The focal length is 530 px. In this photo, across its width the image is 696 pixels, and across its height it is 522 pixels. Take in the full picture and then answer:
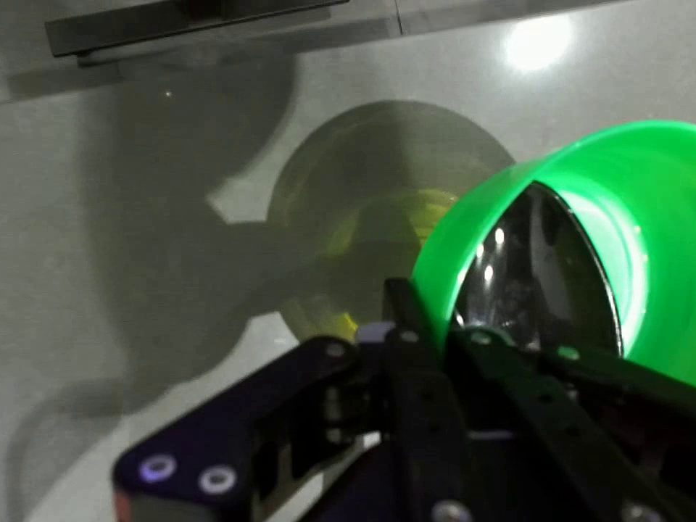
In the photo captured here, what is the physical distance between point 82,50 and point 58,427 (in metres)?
0.157

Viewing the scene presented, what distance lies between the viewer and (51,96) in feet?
0.686

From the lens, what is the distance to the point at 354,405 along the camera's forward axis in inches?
4.80

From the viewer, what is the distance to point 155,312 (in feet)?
0.721

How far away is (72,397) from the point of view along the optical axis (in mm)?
215

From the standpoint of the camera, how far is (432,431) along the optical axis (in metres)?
0.089

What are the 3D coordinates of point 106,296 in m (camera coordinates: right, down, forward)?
(-0.100, 0.015, 0.216)

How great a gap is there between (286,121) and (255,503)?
6.75 inches

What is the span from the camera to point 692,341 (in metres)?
0.182

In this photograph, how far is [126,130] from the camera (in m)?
0.214

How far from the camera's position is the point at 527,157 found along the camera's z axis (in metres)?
0.248

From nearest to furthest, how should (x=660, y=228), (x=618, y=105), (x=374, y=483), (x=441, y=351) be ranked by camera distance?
1. (x=374, y=483)
2. (x=441, y=351)
3. (x=660, y=228)
4. (x=618, y=105)

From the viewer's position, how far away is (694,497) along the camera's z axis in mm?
103

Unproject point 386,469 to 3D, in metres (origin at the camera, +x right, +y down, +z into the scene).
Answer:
(0.006, 0.034, 0.088)

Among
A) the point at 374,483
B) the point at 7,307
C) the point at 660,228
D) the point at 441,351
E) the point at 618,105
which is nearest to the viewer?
the point at 374,483

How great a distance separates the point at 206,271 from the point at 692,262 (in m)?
0.178

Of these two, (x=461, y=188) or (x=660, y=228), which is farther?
(x=461, y=188)

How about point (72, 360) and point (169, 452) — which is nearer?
point (169, 452)

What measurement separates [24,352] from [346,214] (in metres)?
0.145

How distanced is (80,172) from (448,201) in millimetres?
157

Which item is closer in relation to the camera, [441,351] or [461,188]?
[441,351]

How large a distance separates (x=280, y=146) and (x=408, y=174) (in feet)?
0.189

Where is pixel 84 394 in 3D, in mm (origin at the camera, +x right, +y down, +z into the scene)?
(-109, 55, 216)
